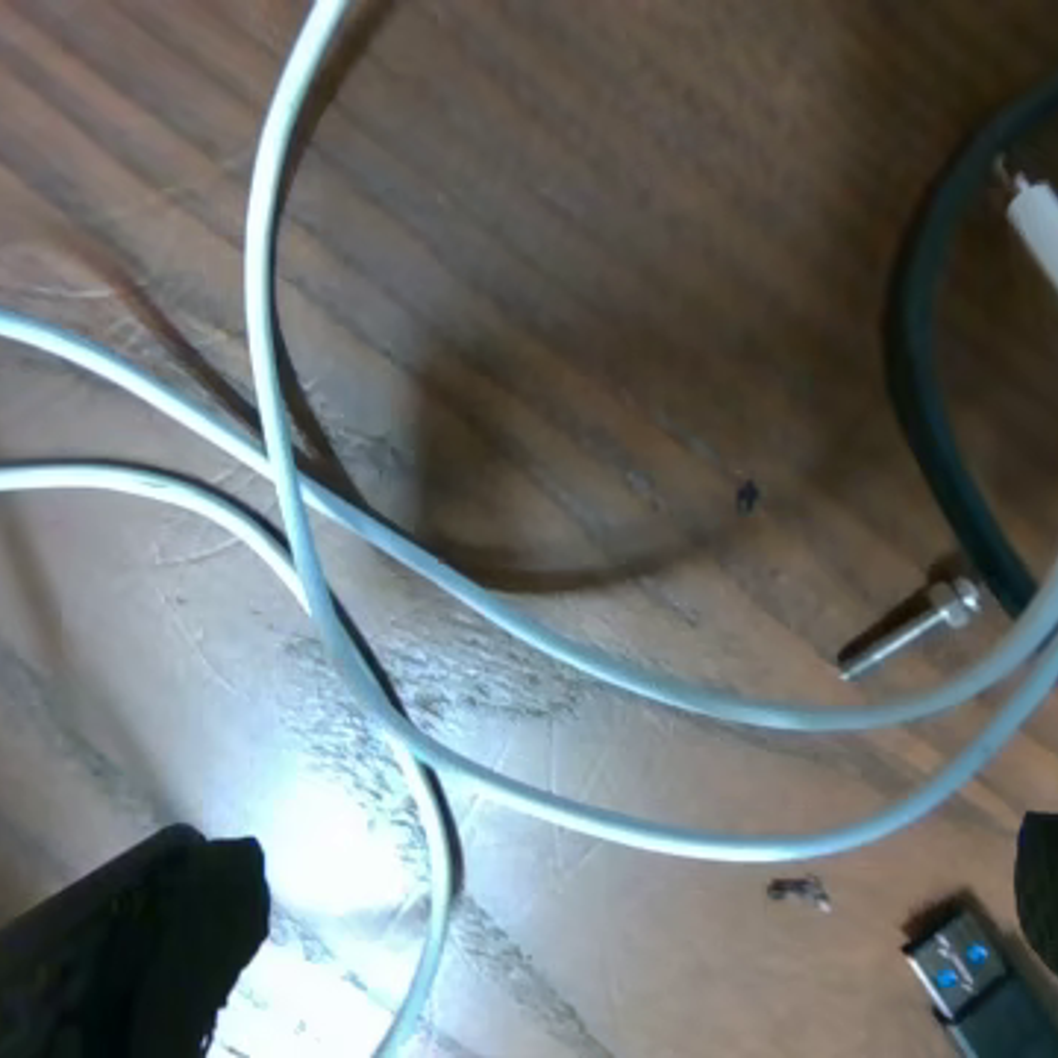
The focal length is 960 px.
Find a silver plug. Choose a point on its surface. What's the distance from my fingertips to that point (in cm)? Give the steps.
Where the fingertips would meet: at (623, 869), depth ≈ 9.5 cm
Silver plug: at (950, 603), depth ≈ 13.7 cm
Forward = object depth - fingertip depth = 13.7 - 9.5 = 4.2 cm
Right of the fingertips ≈ 4.6 cm
Down from the fingertips ≈ -2.3 cm
Total distance = √(forward² + right² + down²) = √(4.2² + 4.6² + (-2.3)²) = 6.6 cm
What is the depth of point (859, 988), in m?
0.154
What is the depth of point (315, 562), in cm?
12.9
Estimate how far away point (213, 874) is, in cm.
9.0
